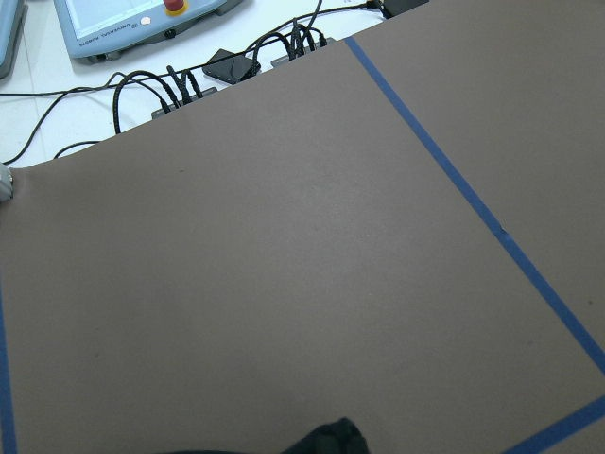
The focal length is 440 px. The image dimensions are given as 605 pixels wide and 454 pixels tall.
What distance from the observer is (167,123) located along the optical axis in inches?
17.54

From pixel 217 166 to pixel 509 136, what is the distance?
0.264 metres

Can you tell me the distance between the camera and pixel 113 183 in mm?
417

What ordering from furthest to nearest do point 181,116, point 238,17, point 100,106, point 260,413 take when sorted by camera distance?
1. point 238,17
2. point 100,106
3. point 181,116
4. point 260,413

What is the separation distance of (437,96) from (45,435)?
0.429 m

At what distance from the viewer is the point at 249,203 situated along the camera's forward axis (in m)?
0.387

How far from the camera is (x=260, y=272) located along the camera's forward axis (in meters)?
0.353

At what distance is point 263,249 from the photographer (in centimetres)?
36.4

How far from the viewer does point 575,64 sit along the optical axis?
41.3cm

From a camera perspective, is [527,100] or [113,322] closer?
[113,322]

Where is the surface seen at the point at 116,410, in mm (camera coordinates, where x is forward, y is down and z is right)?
(315, 133, -135)

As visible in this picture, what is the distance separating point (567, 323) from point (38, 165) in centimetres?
48.5

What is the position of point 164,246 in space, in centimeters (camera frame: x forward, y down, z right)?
(37.6, 1.8, -11.9)

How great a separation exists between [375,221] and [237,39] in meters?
0.433

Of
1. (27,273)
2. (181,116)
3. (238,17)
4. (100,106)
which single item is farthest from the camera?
(238,17)

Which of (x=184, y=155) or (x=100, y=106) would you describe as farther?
(x=100, y=106)

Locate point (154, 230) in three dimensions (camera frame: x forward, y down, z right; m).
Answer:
(0.386, 0.004, -0.132)

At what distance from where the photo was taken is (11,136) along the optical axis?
620 mm

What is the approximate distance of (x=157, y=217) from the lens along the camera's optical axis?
1.286 ft

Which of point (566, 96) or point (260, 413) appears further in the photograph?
point (566, 96)

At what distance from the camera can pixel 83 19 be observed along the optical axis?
685 millimetres

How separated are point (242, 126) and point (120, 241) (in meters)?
0.158

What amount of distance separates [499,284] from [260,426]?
200 mm
